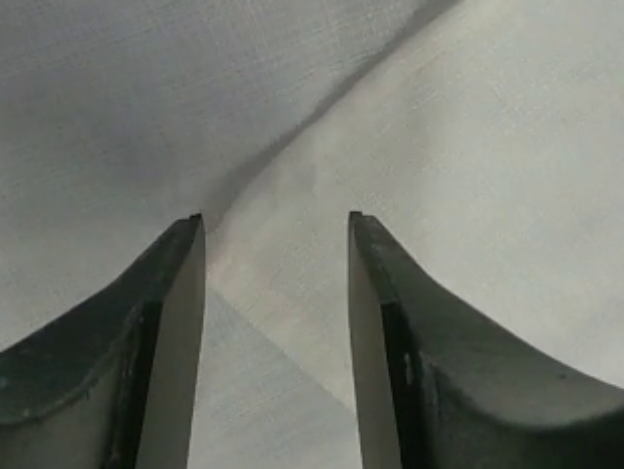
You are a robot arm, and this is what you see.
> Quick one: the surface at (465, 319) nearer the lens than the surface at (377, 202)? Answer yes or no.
Yes.
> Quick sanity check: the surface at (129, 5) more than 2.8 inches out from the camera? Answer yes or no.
Yes.
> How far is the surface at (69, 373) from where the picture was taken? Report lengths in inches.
3.1 inches.
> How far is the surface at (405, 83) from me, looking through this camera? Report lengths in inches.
6.5 inches.
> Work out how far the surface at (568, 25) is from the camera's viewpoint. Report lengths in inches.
6.8 inches.
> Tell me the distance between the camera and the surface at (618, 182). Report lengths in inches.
7.9 inches.
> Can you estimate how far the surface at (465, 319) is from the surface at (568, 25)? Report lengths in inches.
3.9 inches.
